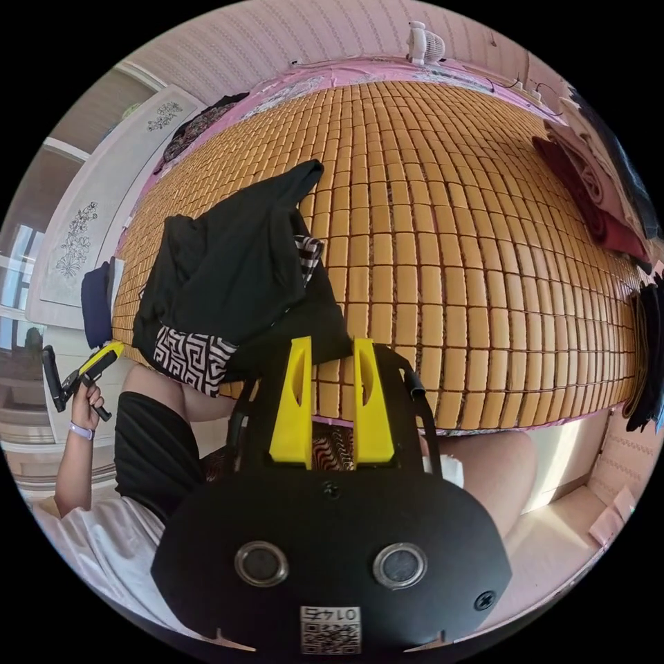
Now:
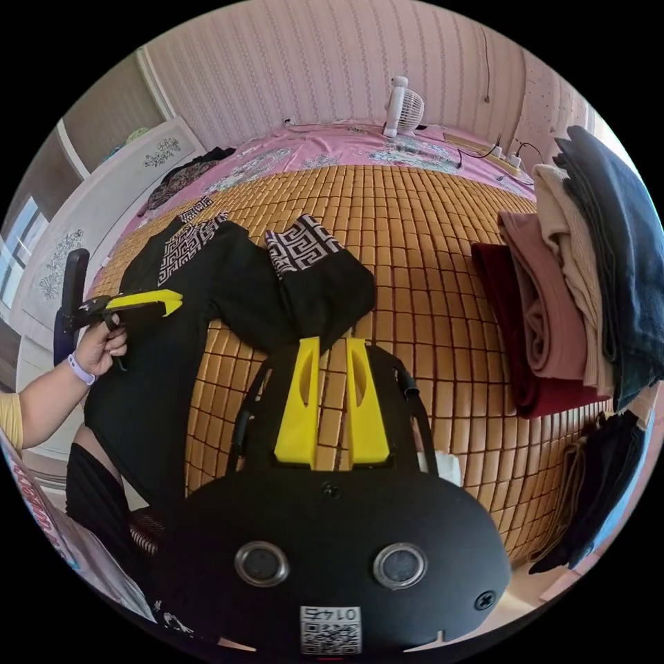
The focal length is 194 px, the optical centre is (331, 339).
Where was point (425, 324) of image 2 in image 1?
[527, 176]
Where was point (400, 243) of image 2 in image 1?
[483, 128]
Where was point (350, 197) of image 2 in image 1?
[421, 99]
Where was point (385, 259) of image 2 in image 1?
[479, 135]
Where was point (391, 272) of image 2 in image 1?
[488, 143]
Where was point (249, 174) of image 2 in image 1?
[291, 95]
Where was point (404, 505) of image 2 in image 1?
on the gripper
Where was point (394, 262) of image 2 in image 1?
[487, 138]
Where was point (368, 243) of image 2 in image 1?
[460, 125]
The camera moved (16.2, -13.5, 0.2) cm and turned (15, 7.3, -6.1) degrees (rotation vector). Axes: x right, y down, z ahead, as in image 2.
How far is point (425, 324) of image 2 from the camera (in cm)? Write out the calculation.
Match in image 1: (527, 176)
Lens distortion: too large to triangulate
Depth by eye ≈ 19.6 cm
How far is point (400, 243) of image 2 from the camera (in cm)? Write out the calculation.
Match in image 1: (483, 128)
Lens distortion: too large to triangulate
Depth by eye ≈ 24.4 cm
